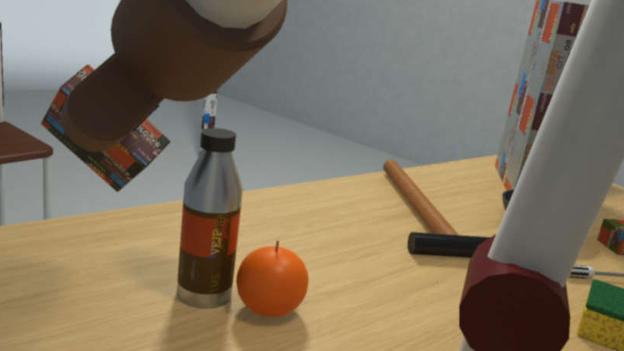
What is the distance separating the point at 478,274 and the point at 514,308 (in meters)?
0.03

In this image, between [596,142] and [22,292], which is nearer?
[596,142]

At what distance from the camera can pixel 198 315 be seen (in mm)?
541

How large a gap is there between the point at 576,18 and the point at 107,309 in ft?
2.41

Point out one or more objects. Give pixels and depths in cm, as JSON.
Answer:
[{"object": "hammer", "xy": [432, 221], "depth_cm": 78.0}, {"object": "screwdriver", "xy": [591, 273], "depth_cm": 72.0}, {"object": "bottle", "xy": [210, 223], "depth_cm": 52.4}]

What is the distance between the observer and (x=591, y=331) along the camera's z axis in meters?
0.59

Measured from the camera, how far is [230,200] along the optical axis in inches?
20.64

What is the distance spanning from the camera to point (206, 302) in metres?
0.55

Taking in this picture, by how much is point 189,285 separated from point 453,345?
0.25 meters

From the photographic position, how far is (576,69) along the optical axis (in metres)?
0.34

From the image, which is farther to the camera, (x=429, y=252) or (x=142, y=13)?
(x=429, y=252)

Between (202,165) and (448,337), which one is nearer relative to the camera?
(202,165)

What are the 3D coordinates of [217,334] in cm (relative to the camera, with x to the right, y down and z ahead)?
(-8.1, 13.6, 51.7)

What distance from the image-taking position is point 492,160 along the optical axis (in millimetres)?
1181

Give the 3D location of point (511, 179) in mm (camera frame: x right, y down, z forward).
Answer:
(325, 7, 989)

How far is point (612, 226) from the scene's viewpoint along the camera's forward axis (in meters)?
0.82

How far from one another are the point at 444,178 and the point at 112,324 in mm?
658

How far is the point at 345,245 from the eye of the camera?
2.363ft
